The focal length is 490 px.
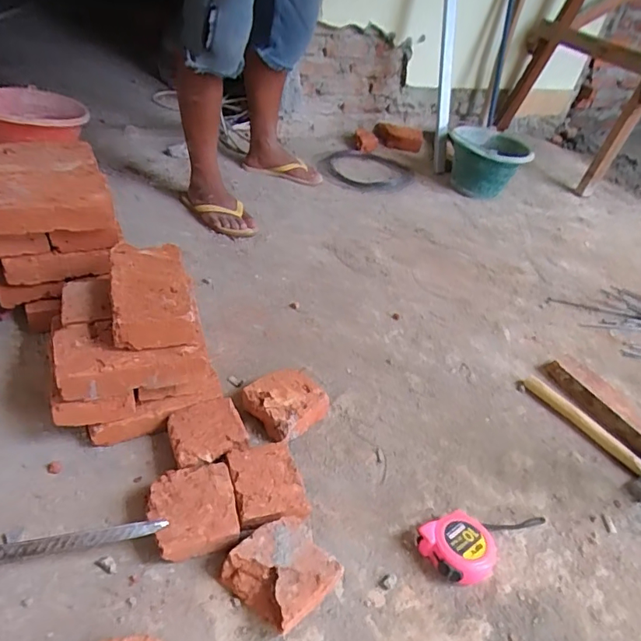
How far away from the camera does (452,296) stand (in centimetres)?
107.5

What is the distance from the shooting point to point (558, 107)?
5.663 ft

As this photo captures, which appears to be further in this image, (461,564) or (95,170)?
(95,170)

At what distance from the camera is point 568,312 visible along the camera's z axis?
1072 millimetres

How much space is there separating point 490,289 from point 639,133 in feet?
4.608

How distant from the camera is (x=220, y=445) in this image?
67.7 cm

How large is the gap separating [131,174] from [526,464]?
3.765ft

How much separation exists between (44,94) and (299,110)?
0.681 meters

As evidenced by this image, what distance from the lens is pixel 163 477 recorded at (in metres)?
0.630

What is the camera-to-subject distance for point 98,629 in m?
0.540

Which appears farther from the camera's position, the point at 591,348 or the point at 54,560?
the point at 591,348

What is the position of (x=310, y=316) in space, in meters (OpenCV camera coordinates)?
(-0.019, -0.007, 0.976)

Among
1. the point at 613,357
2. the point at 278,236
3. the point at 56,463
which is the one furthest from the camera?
the point at 278,236

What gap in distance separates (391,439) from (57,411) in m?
0.490

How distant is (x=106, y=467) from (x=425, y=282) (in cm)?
73.3

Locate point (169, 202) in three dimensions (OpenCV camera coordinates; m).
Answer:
(-0.386, -0.303, 1.256)

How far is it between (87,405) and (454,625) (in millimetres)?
539

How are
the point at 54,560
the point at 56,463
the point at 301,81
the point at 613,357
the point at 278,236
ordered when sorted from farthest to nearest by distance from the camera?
1. the point at 301,81
2. the point at 278,236
3. the point at 613,357
4. the point at 56,463
5. the point at 54,560

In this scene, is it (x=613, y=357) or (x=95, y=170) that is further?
(x=613, y=357)

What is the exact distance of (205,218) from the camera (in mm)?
1144

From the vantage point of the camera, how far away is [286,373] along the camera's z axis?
31.09 inches

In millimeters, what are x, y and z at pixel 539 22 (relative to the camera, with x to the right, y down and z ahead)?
(632, -861, 1413)

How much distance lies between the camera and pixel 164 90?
5.739ft
